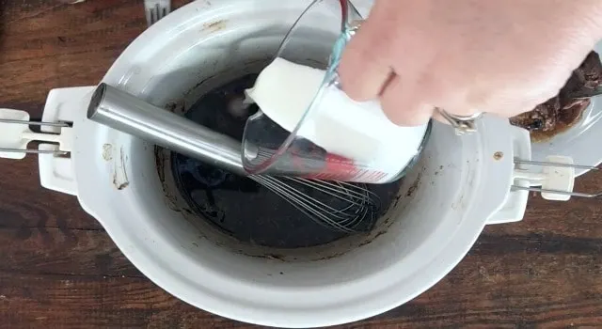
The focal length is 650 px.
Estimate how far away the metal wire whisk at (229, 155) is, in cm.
46.9
